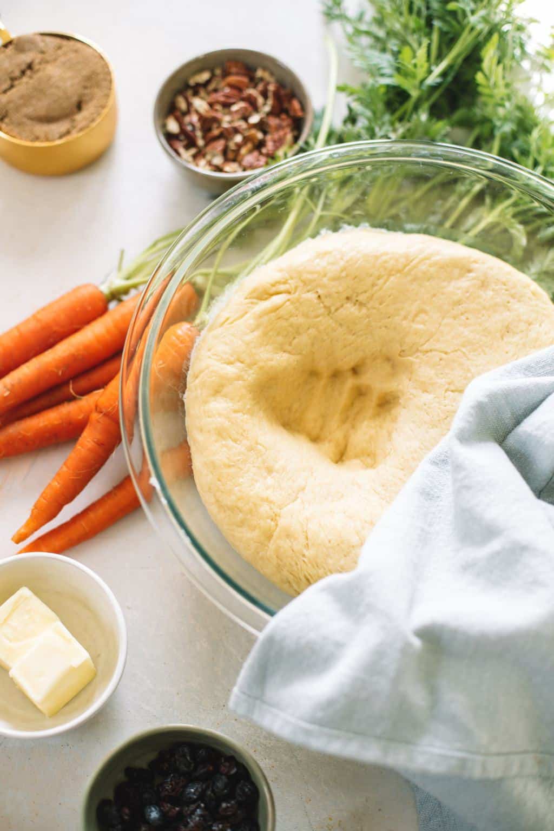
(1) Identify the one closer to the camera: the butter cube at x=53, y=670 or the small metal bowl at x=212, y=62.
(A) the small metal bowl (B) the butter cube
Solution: (B)
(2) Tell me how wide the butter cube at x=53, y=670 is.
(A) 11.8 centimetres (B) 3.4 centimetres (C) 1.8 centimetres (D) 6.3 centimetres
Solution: (B)
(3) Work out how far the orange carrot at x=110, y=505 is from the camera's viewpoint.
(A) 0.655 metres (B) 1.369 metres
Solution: (A)
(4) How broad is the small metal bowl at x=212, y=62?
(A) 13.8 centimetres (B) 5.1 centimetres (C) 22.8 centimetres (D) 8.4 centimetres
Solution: (D)
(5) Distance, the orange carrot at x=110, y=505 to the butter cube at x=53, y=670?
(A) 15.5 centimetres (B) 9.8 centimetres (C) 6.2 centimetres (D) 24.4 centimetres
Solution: (B)
